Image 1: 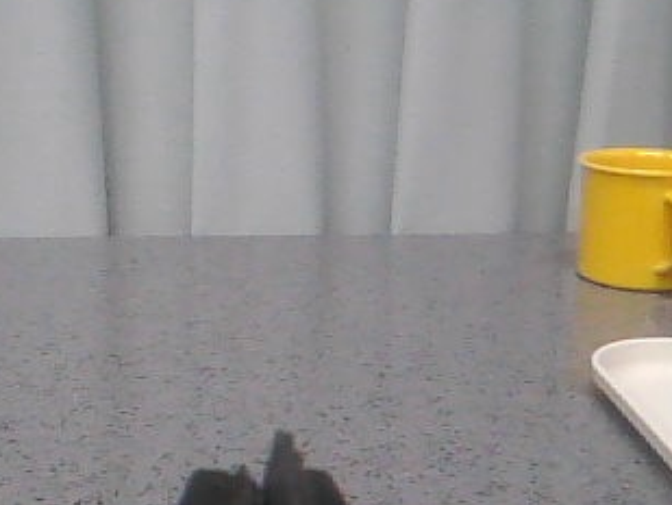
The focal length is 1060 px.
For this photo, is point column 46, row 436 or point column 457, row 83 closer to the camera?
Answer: Point column 46, row 436
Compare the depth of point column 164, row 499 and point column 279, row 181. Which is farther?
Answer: Point column 279, row 181
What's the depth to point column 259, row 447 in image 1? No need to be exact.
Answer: Approximately 40 cm
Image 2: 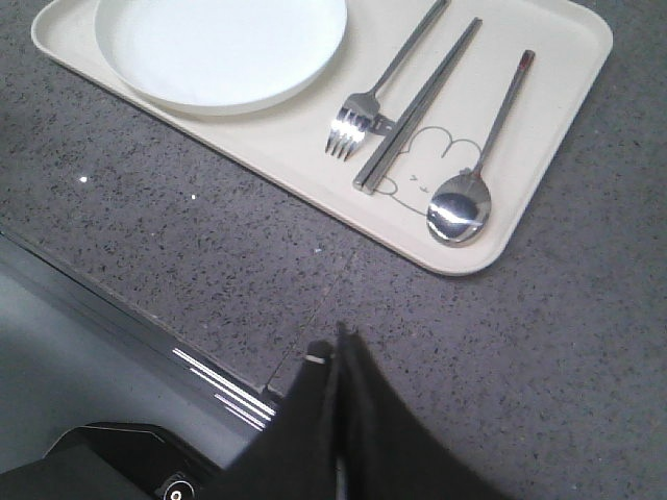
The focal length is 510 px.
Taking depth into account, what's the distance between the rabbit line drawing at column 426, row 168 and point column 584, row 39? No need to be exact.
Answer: Approximately 18 cm
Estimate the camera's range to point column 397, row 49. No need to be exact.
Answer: Approximately 39 cm
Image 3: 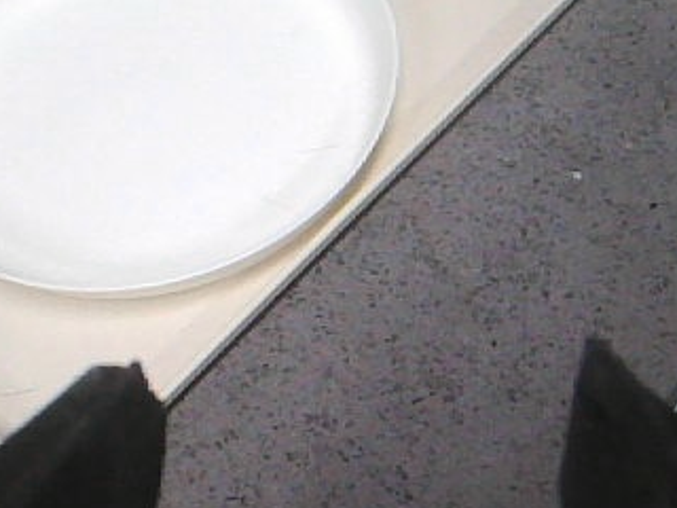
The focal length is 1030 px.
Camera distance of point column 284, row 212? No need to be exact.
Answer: Approximately 35 cm
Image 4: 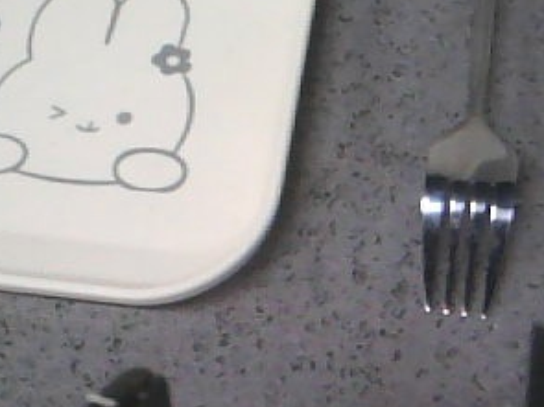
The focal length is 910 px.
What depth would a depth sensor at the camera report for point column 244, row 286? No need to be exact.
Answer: Approximately 24 cm
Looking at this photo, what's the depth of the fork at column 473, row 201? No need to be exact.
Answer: Approximately 23 cm
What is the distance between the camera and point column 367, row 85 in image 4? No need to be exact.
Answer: Approximately 26 cm
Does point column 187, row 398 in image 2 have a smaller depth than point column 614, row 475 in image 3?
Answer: No
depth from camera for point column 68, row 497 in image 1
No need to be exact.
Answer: Approximately 36 cm
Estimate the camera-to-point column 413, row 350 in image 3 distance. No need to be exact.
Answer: Approximately 33 cm
